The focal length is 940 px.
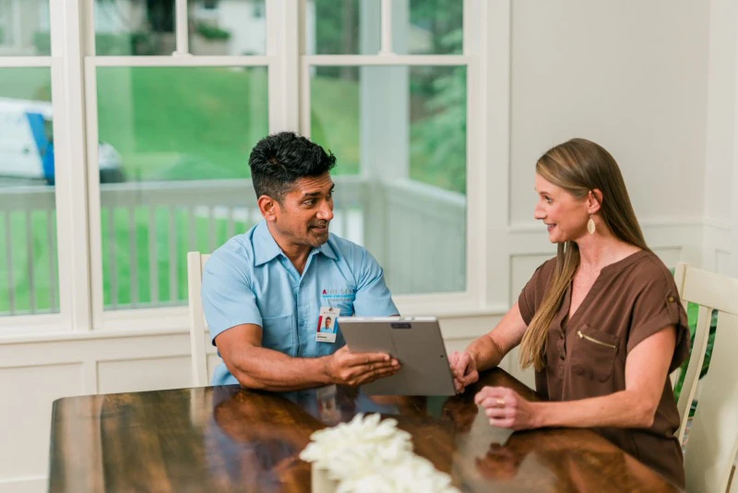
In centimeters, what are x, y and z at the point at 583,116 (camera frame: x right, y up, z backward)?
(81, 49, -358)

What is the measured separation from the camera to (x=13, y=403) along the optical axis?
10.5 feet

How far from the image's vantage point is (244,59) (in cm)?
333

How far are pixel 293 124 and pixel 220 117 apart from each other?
266mm

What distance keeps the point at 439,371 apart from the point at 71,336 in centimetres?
166

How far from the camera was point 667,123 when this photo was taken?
3682 mm

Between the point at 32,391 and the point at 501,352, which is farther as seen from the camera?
the point at 32,391

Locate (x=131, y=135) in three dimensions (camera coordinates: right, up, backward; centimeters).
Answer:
(-83, 39, -330)

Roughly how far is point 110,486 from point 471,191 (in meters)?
2.21

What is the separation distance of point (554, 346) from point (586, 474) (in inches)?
23.2

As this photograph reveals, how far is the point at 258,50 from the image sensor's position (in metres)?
3.36

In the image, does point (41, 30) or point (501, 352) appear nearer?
point (501, 352)

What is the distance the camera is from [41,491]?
325 centimetres

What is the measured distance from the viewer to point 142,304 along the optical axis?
338cm

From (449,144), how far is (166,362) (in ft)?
4.36

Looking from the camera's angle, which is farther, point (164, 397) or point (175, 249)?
point (175, 249)

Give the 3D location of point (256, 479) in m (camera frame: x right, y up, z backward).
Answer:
(-0.20, -0.41, -1.66)

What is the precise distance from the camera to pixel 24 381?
3195 mm

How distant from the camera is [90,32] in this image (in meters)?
3.19

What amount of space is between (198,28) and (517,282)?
4.91ft

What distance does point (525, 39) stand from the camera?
3.48m
